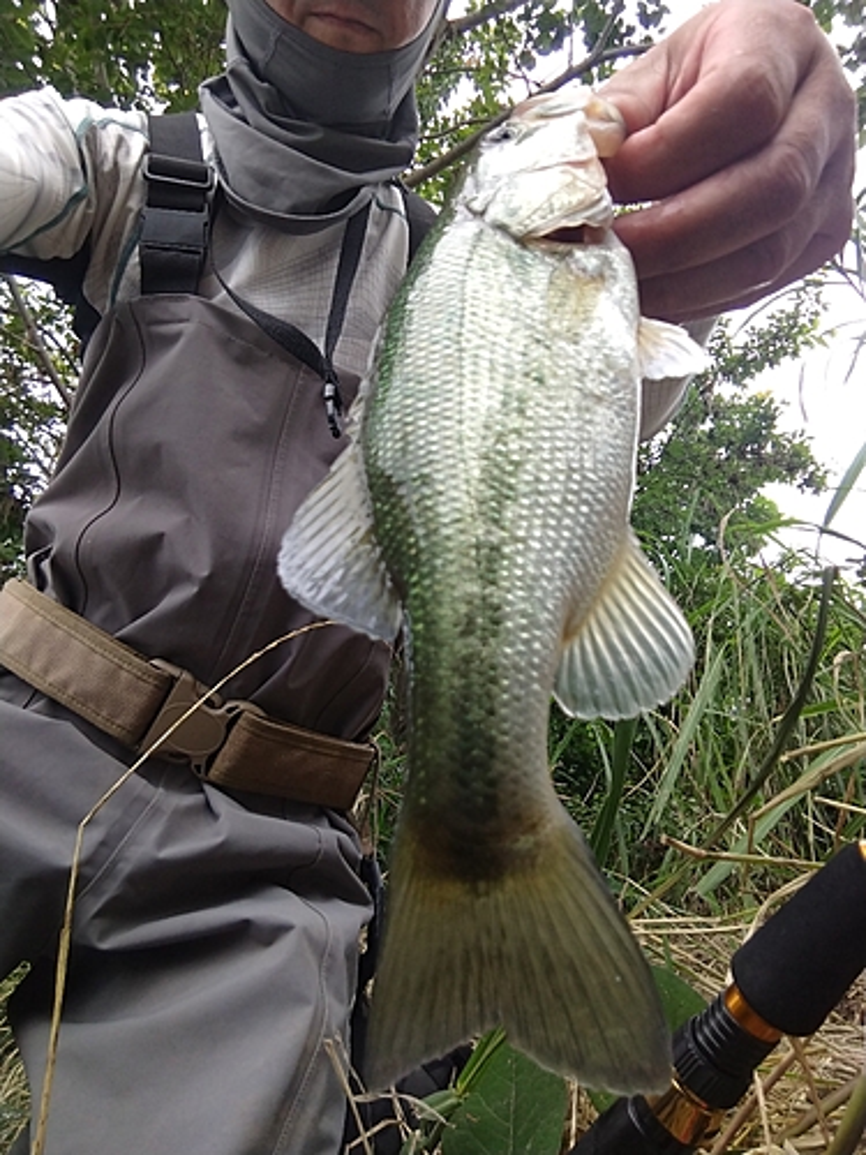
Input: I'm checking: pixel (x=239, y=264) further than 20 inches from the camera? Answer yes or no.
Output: yes
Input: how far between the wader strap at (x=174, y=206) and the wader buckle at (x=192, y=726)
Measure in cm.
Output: roughly 35.4 centimeters
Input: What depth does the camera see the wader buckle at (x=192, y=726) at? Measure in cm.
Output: About 83.9 centimeters from the camera.
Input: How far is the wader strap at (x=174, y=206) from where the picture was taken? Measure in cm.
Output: Somewhere near 90.0 centimeters.
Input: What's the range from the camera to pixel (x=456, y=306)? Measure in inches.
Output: Its depth is about 28.3 inches.
